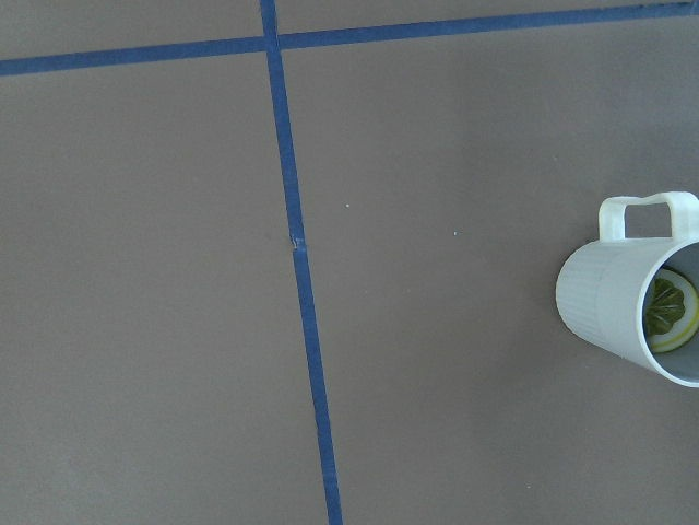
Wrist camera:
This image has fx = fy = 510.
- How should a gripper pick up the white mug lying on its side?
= Grip it gently by the handle and lift slowly, keeping it level so that what's inside doesn't fall out.
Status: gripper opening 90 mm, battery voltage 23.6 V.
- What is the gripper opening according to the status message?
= The gripper opening is 90 mm.
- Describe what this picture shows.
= A white mug lies on its side on a grey-brown surface marked with blue tape lines, with what looks like a lemon slice or a lemon-patterned item inside it.
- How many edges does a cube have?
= A cube has 12 edges.
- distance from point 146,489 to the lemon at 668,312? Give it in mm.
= 366
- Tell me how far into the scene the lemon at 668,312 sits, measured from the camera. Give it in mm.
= 326
